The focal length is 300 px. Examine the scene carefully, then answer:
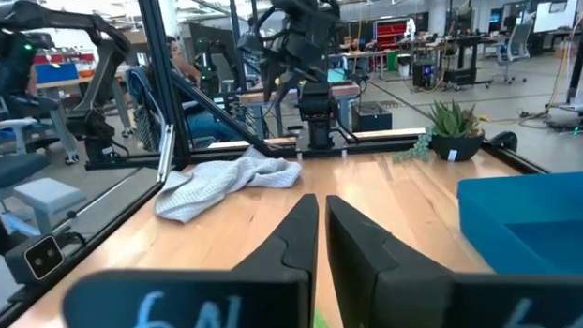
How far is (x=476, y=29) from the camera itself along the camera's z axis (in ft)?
14.434

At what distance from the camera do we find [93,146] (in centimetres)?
80.9

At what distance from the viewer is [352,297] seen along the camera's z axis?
0.243ft

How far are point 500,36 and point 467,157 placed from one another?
498.5cm

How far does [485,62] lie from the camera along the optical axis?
493.7 cm

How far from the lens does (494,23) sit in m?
4.373

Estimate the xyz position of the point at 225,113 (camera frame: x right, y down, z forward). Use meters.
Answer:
(-0.165, -0.125, 0.756)

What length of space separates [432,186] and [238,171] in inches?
14.75

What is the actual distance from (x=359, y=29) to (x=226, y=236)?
15.355 feet

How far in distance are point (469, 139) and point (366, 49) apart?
14.452 ft

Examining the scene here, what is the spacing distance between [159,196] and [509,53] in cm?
542.0

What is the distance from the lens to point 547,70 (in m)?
5.094

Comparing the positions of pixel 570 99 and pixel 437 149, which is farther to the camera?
pixel 570 99

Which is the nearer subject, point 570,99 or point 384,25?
point 570,99

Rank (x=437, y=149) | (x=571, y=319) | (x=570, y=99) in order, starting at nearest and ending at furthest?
(x=571, y=319)
(x=437, y=149)
(x=570, y=99)

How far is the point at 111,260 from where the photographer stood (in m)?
0.422

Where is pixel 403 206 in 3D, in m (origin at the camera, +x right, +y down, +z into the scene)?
(0.183, 0.070, 0.495)

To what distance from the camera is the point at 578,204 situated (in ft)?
1.329

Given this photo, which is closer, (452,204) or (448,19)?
(452,204)

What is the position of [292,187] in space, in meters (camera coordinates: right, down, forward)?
(0.003, 0.048, 0.604)

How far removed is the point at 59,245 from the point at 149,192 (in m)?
0.222

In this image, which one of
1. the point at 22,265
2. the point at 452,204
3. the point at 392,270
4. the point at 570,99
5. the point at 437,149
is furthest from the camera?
the point at 570,99

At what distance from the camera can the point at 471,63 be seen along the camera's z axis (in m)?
4.518
